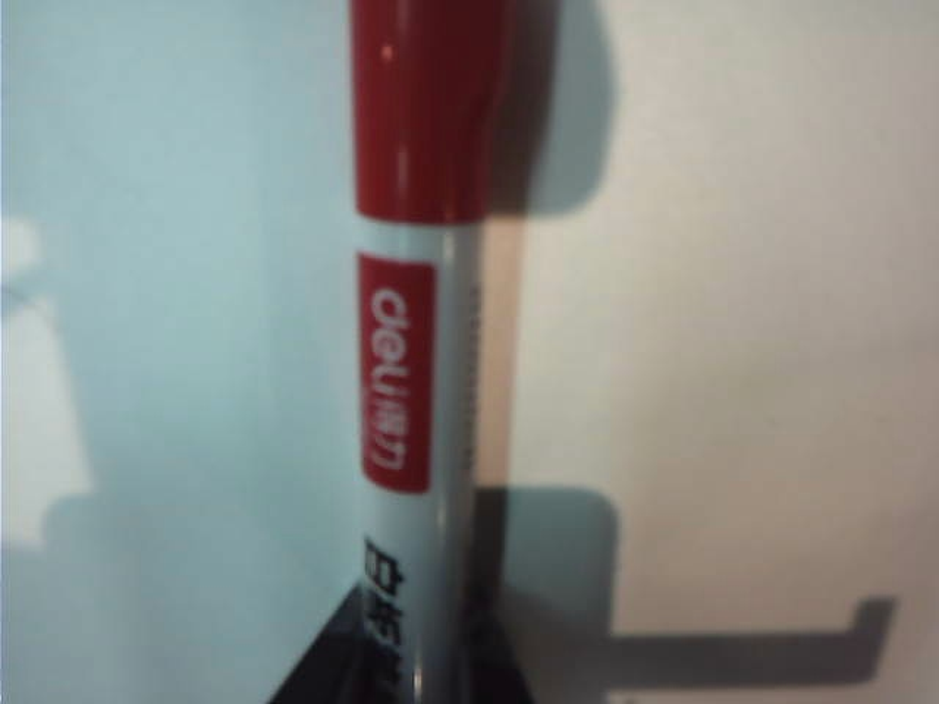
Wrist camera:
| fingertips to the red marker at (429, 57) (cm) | 7.3 |
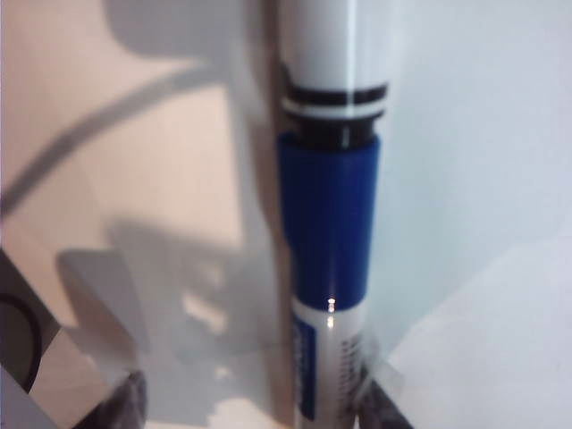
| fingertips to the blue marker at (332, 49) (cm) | 7.3 |
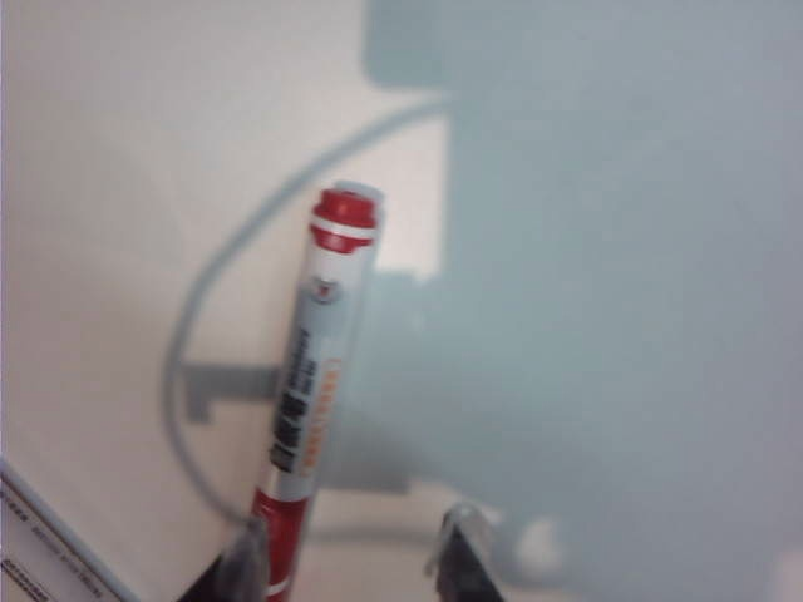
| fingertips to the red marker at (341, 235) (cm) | 6.5 |
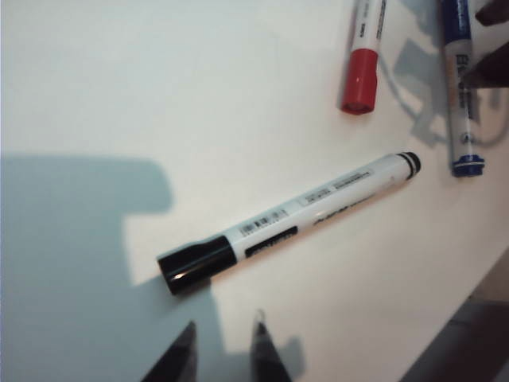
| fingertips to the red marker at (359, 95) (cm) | 14.1 |
